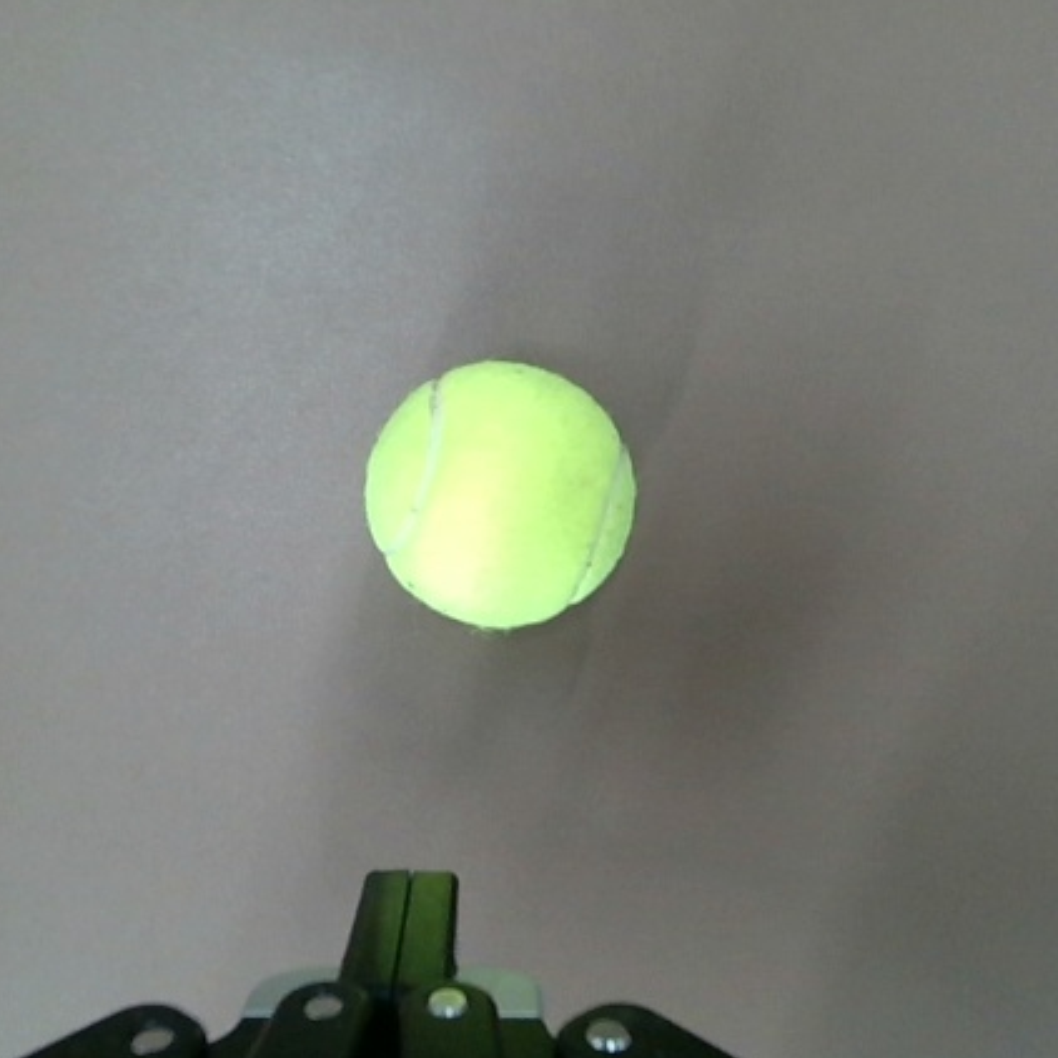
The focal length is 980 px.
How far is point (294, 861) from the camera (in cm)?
28.8
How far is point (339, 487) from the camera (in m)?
0.272
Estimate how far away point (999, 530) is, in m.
0.278
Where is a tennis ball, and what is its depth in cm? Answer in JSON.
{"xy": [497, 472], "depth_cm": 22.3}
